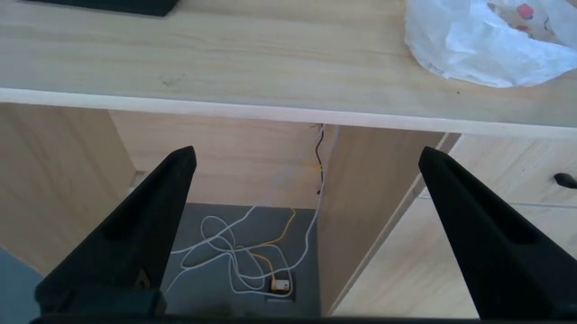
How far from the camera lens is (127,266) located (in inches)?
2.93

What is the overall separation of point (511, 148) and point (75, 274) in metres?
0.435

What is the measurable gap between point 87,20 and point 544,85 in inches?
24.26

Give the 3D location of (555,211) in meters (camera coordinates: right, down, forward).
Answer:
(0.429, 0.066, 0.478)

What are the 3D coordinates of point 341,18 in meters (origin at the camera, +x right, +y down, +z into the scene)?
(0.082, -0.238, 0.465)

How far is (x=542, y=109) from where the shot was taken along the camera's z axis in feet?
1.159

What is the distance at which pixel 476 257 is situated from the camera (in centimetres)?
9.5

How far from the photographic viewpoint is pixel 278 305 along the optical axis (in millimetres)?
1077

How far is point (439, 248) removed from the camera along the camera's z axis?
0.572m

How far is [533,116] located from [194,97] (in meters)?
0.381

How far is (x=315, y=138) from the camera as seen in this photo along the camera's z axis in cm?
95.5

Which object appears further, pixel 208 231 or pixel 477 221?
pixel 208 231

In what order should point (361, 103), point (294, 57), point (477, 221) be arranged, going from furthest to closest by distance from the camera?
point (294, 57) → point (361, 103) → point (477, 221)

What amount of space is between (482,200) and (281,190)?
1069 millimetres

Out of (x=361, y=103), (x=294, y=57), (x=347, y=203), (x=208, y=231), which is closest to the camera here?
(x=361, y=103)

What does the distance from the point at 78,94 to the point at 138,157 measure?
0.779 meters

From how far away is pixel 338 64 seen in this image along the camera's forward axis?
14.83 inches

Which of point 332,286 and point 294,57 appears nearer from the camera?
point 294,57

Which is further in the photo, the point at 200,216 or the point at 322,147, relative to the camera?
the point at 200,216

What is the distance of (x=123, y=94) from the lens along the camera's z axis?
30.0cm

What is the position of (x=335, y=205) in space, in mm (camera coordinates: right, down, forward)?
(144, 111, 915)

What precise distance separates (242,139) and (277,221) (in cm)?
41.1

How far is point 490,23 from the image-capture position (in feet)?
1.029
